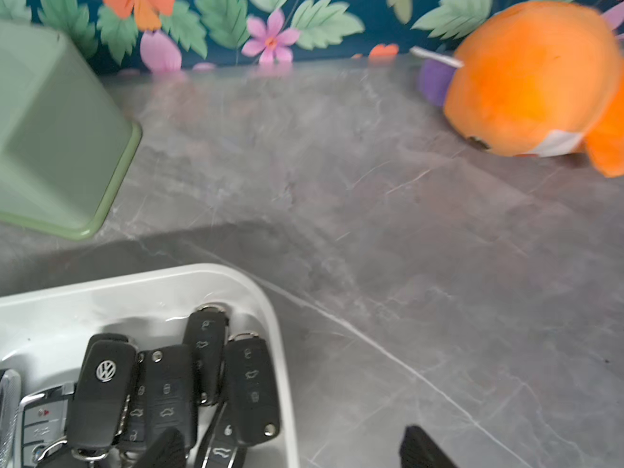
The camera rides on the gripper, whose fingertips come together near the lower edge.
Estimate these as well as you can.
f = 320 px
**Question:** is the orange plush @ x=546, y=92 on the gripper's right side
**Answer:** yes

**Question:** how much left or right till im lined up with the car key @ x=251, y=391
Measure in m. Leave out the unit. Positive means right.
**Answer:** -0.021

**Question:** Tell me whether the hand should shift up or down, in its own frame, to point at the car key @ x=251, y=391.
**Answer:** down

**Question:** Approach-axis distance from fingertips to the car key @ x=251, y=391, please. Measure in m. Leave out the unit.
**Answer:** 0.091

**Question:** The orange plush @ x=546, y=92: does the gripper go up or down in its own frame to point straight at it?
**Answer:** up

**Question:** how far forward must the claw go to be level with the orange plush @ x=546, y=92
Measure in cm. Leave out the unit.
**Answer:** 19.6

